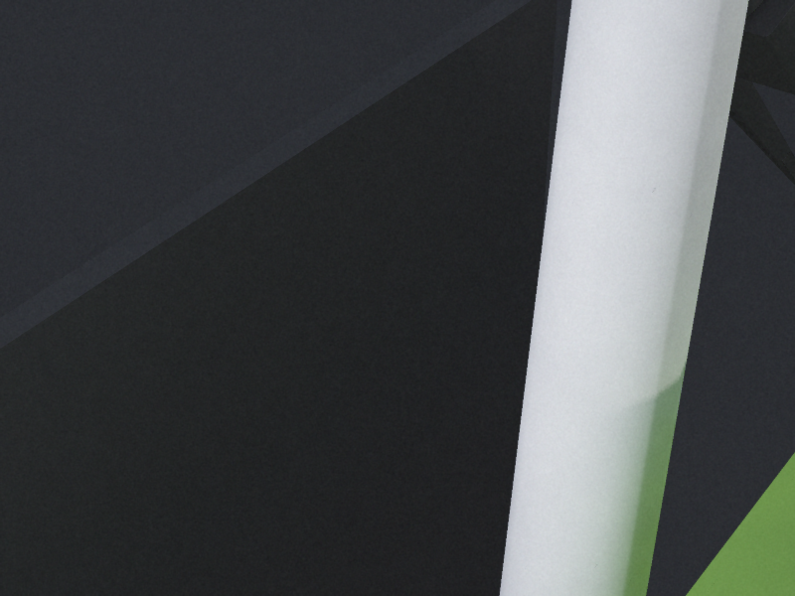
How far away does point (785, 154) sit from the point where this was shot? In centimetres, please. 101.5
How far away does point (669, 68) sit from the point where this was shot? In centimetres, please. 48.3
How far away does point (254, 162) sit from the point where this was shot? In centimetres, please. 107.4
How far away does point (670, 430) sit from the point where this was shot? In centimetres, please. 55.4
